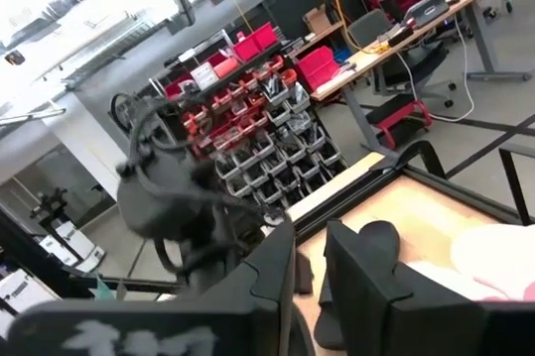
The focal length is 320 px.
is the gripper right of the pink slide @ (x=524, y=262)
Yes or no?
no
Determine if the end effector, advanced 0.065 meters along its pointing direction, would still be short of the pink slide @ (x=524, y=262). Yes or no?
yes
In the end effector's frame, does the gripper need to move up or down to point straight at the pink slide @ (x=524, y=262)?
down
